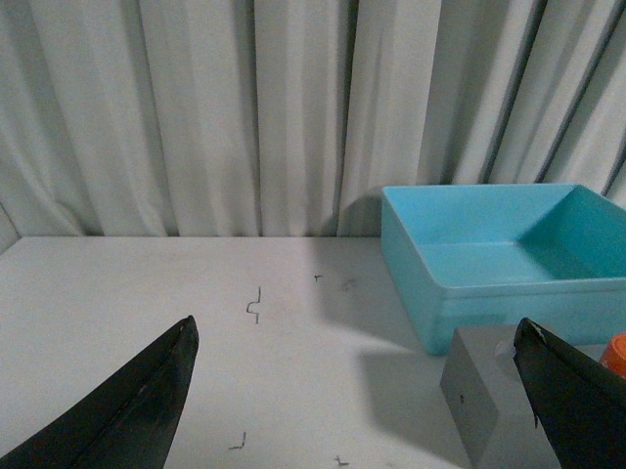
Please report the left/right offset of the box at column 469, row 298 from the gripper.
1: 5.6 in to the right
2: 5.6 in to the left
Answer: 1
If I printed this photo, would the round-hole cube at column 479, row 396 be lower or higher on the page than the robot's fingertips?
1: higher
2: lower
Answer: 2
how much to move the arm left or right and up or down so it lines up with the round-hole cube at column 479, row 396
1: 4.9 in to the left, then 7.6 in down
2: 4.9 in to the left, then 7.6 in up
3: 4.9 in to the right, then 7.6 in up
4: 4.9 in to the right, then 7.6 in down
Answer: 4
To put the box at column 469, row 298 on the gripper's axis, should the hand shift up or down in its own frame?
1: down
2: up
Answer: 1
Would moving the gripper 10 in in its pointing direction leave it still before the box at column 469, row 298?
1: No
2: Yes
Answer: 1
